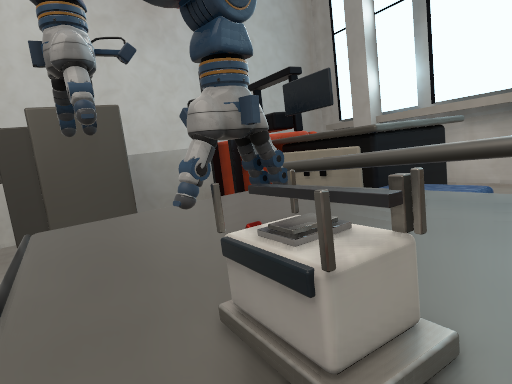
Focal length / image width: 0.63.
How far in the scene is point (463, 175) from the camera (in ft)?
18.843

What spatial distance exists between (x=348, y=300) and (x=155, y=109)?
650.3 cm

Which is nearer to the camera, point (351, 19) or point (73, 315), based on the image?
point (73, 315)

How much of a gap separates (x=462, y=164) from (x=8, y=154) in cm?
667.4

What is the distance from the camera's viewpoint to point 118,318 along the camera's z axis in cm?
41.7

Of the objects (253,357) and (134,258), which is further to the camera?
(134,258)

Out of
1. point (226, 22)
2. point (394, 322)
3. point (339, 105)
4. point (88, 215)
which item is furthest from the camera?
point (339, 105)

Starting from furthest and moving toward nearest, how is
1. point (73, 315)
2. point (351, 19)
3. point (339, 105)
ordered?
1. point (339, 105)
2. point (351, 19)
3. point (73, 315)

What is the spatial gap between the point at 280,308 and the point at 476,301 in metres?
0.231

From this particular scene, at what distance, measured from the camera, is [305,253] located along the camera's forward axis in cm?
25.9

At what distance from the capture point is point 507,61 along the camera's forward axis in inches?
188.16

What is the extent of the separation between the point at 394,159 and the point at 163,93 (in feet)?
19.406

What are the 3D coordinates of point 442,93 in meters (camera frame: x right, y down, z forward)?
(3.199, -1.689, 5.625)

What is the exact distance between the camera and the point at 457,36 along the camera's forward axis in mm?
5277

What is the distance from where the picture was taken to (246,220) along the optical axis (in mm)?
899

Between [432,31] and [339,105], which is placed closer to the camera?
[432,31]

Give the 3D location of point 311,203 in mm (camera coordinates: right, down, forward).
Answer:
(174, 36, 1028)

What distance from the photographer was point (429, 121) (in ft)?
10.306

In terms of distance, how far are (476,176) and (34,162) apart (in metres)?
6.531

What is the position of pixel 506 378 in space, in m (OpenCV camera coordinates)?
(0.186, 0.139, 0.244)

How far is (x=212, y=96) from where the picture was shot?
1.212ft

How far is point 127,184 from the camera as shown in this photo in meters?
4.216

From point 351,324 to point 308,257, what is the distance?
0.056m
